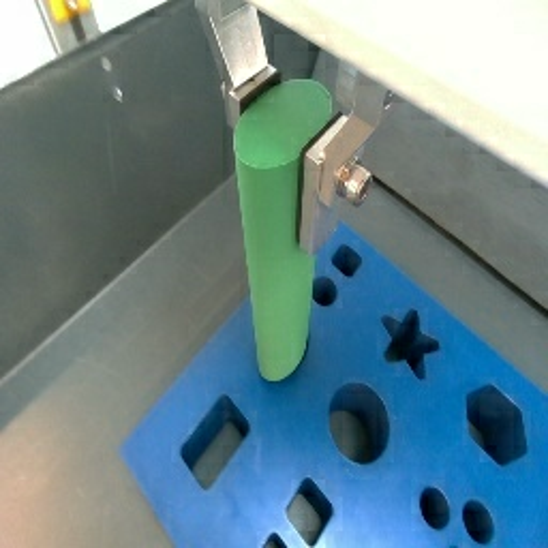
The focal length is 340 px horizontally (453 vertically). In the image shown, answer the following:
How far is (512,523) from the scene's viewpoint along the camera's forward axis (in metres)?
0.21

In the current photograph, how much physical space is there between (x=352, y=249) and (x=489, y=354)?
0.402ft

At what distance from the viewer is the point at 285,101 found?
12.5cm

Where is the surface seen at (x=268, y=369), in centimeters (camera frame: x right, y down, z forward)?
(0.0, 4.8, 22.3)

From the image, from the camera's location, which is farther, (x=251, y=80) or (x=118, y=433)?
(x=118, y=433)

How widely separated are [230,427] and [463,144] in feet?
1.05

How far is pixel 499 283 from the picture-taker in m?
0.34

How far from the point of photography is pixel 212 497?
0.21m

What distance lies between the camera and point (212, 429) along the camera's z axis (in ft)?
0.84

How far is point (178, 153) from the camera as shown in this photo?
346 millimetres

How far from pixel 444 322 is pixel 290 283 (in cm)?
17.6

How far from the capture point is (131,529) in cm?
24.3

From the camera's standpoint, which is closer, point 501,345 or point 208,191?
point 501,345

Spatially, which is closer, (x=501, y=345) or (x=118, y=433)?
(x=118, y=433)

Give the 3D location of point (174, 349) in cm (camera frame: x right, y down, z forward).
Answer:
(-8.6, 5.3, 30.6)

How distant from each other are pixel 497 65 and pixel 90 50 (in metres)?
0.29

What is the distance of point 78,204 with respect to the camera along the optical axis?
29.2 cm

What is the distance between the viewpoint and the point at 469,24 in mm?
66

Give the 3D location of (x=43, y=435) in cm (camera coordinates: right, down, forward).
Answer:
(-18.3, 9.9, 27.0)

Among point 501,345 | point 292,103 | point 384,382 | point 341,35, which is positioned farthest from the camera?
point 501,345

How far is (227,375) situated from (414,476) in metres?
0.14

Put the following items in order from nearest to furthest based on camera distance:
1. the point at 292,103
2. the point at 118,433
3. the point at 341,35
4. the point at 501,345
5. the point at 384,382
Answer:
the point at 341,35 < the point at 292,103 < the point at 384,382 < the point at 118,433 < the point at 501,345

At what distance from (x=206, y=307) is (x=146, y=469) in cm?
13.3
